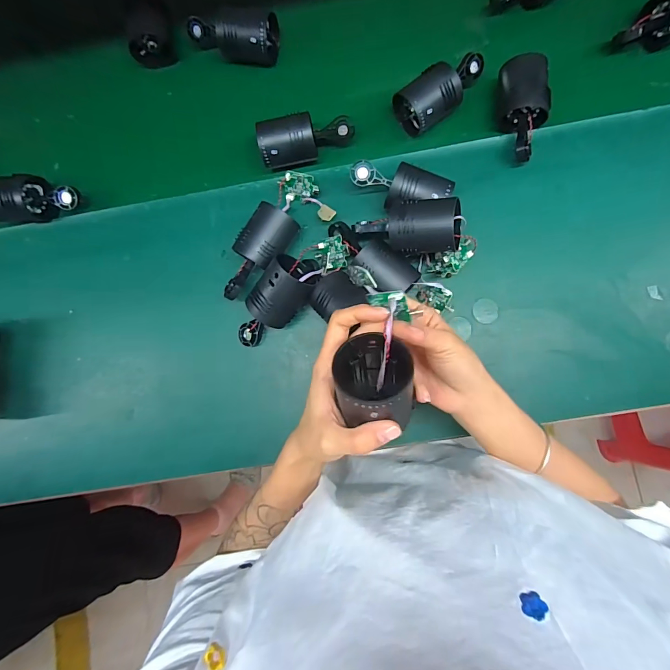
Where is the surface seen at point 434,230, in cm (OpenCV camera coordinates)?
(9.8, -10.4, 35.0)

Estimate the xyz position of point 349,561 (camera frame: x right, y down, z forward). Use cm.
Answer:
(1.0, 14.5, 25.2)

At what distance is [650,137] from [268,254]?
1.596 ft

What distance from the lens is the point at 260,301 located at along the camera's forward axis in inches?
15.66

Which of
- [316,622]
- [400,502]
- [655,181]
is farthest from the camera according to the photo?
[655,181]

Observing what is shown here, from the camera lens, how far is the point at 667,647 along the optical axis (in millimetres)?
181

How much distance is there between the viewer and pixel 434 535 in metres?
0.256

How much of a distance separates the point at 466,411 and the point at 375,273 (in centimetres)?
16.1

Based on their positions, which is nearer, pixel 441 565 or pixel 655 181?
pixel 441 565

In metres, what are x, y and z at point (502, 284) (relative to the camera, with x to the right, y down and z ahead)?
(0.199, -0.062, 0.427)

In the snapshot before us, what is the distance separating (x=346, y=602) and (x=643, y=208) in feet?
1.661

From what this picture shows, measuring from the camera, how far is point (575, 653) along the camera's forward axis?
0.610 ft

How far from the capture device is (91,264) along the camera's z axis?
48.2 centimetres

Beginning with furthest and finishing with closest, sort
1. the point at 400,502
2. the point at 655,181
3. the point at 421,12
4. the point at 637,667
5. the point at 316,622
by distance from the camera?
the point at 421,12 → the point at 655,181 → the point at 400,502 → the point at 316,622 → the point at 637,667

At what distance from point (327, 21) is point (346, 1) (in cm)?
6.0

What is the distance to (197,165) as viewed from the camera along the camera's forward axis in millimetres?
962

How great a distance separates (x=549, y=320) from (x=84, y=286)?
0.573 metres

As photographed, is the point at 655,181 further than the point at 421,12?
No

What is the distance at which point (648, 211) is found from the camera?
414mm

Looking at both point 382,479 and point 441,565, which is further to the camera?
point 382,479

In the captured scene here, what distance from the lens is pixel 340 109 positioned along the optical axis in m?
0.985

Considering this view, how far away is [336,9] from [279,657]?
1.157 meters

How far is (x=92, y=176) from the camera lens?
965 mm
